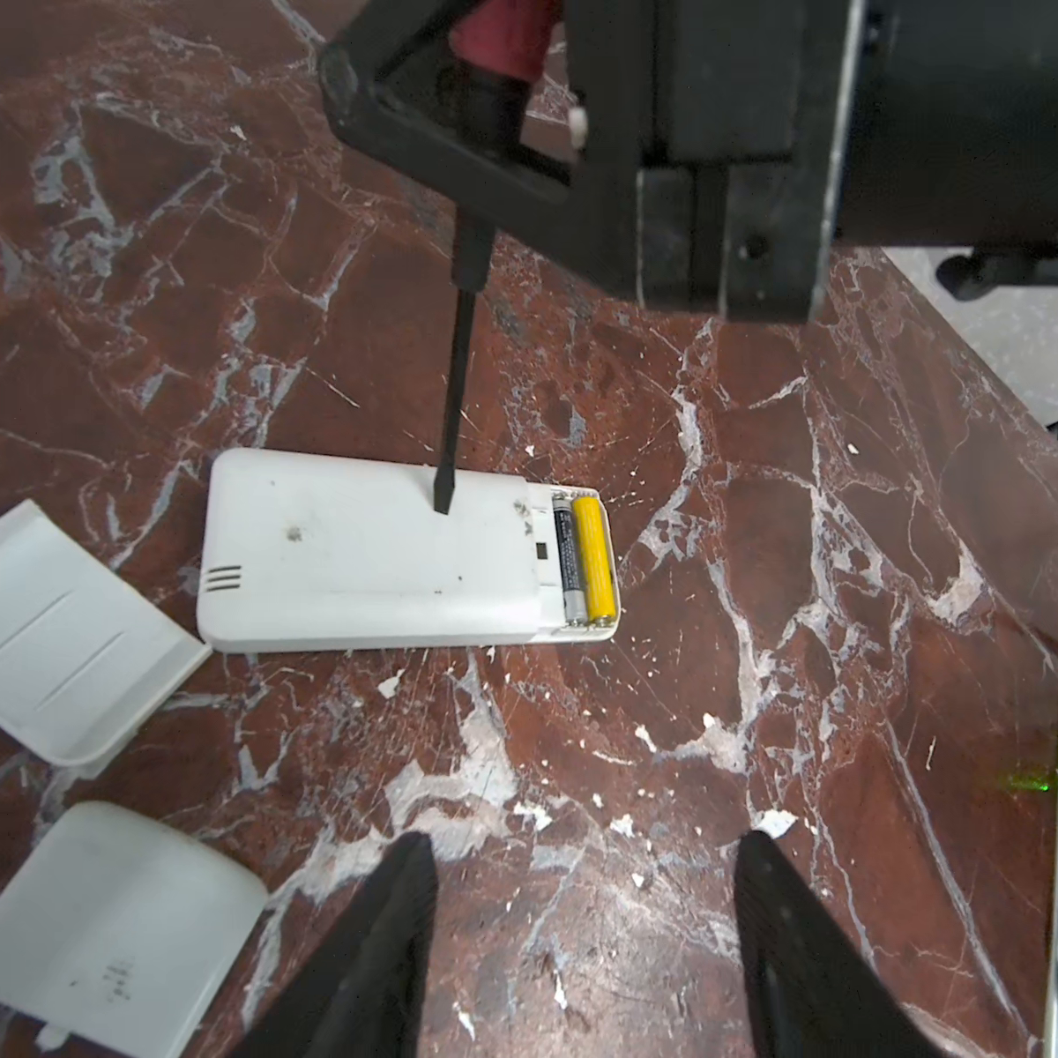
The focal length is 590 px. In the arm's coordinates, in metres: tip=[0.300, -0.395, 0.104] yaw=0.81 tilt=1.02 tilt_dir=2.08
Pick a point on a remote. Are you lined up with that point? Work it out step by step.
Remote: pixel (366, 549)
Going straight down, the gripper lands at: (438, 867)
Offset right in the picture ≈ -0.035 m
Offset up in the picture ≈ 0.077 m
Picture right, in the arm's axes = (cos(yaw), sin(yaw)) = (cos(0.81), sin(0.81)) = (0.689, 0.724)
Picture up, in the arm's axes = (-sin(yaw), cos(yaw)) = (-0.724, 0.689)
Move = offset right × picture right + offset up × picture up = -0.035 × (0.689, 0.724) + 0.077 × (-0.724, 0.689) = (-0.080, 0.028) m
Target = tip + move = (0.300, -0.395) + (-0.080, 0.028) = (0.220, -0.367) m
Distance to move = √((-0.080)² + 0.028²) = 0.085 m
Lined up (within 0.02 m)? 0.085 ≥ 0.02, so no
